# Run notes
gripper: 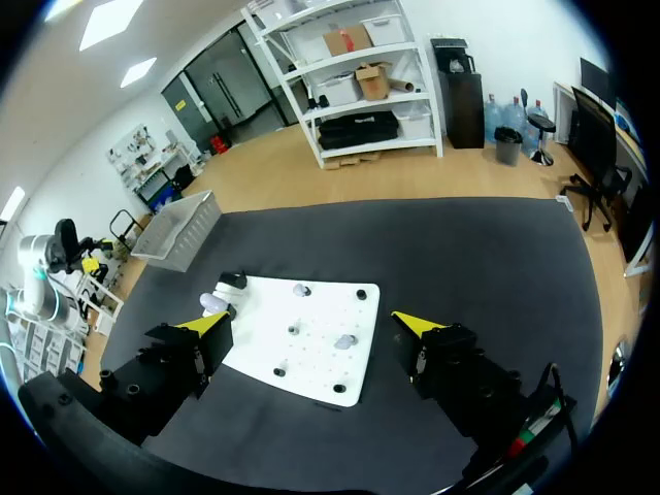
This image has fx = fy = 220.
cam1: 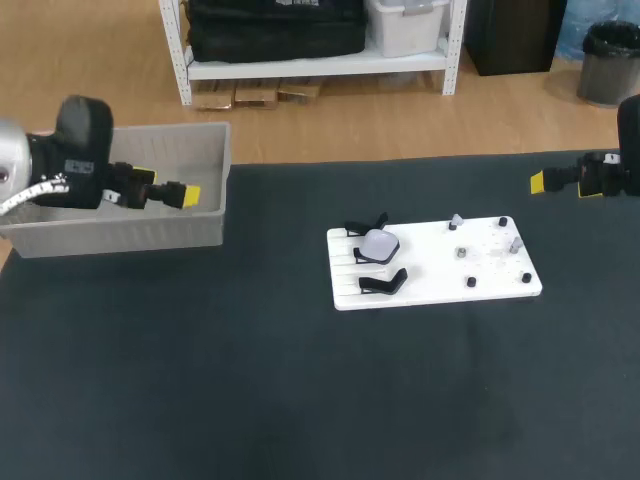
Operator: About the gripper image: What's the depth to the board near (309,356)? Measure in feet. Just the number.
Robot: 0.8
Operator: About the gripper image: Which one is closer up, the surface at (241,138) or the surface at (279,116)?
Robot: surface at (279,116)
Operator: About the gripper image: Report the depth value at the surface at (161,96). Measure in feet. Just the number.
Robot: 10.1
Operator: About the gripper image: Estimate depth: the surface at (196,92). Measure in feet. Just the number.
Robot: 10.4
